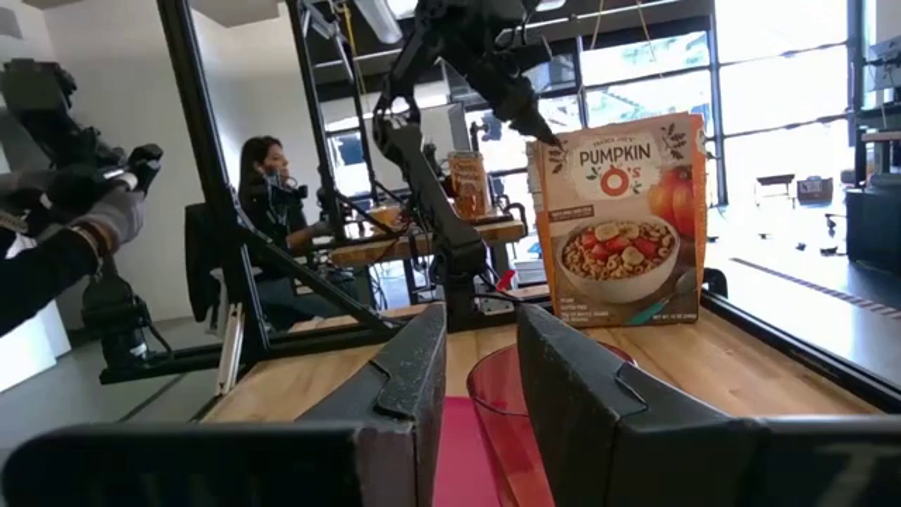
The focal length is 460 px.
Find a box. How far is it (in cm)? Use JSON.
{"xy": [624, 209], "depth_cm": 64.0}
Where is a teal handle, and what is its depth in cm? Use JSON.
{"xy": [655, 309], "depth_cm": 65.8}
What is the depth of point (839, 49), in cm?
368.1
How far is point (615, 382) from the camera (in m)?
0.069
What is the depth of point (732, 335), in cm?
59.1
